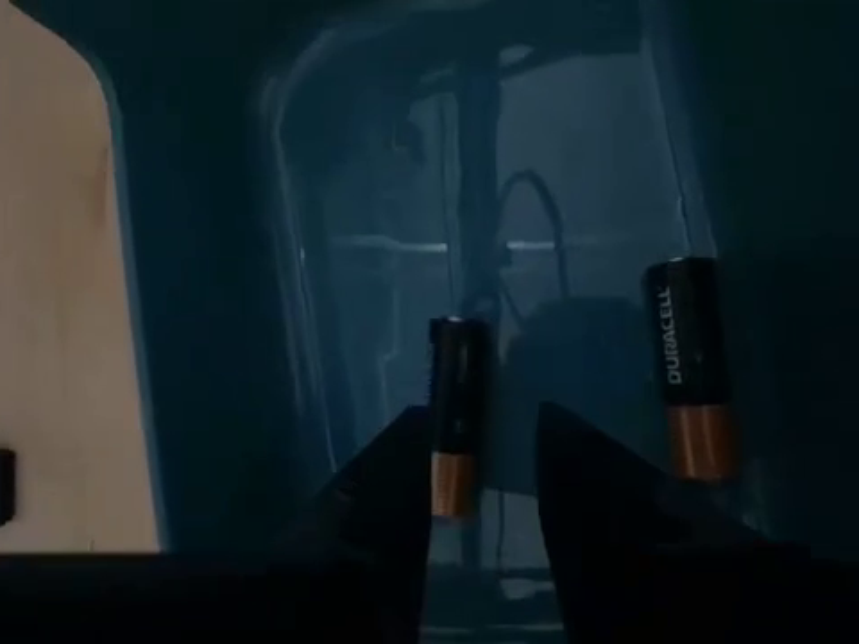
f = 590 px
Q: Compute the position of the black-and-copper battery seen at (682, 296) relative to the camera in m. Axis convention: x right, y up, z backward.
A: (0.061, 0.007, -0.133)
